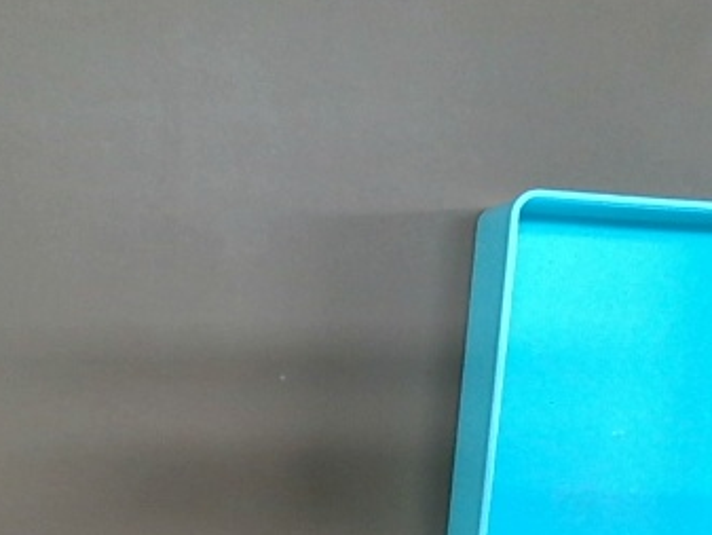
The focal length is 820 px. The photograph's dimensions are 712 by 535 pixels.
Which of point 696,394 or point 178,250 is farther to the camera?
point 696,394

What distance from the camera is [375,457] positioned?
0.566 metres

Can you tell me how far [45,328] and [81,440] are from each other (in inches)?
3.19

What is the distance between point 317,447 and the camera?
0.560m

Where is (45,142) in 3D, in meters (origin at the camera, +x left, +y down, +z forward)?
(0.205, -0.083, 0.523)

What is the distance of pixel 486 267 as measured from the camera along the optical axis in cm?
52.1

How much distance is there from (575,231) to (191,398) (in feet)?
0.928

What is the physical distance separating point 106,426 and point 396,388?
0.200 m

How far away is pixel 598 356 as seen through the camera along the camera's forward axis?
1.910ft

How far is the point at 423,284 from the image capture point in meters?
0.563

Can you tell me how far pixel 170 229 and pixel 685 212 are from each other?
0.318 metres

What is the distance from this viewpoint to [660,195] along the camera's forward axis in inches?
22.92

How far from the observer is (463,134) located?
56.1 cm

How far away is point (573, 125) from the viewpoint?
571 millimetres

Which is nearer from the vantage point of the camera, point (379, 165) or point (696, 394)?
point (379, 165)

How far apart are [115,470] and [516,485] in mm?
279

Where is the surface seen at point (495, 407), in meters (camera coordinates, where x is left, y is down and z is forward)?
(-0.078, 0.080, 0.477)

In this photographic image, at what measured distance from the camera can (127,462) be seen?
21.34 inches

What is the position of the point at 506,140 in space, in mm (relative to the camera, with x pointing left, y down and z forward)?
(-97, -83, 566)

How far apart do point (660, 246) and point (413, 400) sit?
0.196 metres
